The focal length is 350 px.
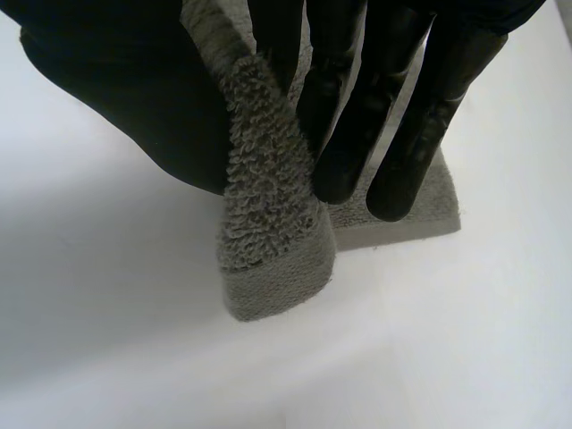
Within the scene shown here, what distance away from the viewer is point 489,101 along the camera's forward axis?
41.7 cm

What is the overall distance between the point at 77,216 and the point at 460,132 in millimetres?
367

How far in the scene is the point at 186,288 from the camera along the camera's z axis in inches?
8.62

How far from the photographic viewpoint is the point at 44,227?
0.20m

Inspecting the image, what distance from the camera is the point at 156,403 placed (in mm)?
204

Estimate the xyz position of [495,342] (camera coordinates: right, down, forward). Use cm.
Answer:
(20.6, 12.7, 33.7)

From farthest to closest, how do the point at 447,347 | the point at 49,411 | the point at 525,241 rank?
the point at 525,241
the point at 447,347
the point at 49,411

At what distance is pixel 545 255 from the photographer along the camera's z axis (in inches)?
16.09

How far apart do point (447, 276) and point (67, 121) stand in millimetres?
322

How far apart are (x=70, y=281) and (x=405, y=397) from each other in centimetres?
25.5

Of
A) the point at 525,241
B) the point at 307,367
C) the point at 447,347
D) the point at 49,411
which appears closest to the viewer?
the point at 49,411

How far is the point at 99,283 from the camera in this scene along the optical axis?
0.20 m

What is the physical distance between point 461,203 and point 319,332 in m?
0.21

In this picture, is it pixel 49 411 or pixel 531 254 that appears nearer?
pixel 49 411

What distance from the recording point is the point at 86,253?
20.1 centimetres

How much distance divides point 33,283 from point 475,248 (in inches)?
14.33

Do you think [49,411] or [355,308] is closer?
[49,411]

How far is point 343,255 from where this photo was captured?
27.2cm

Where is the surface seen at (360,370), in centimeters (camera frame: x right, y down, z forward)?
(5.8, 11.9, 26.2)

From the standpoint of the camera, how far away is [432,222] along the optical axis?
1.069 ft

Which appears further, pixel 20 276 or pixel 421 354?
pixel 421 354

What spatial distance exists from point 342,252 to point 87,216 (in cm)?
17.6

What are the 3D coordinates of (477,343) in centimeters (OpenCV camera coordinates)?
(18.2, 12.3, 32.5)
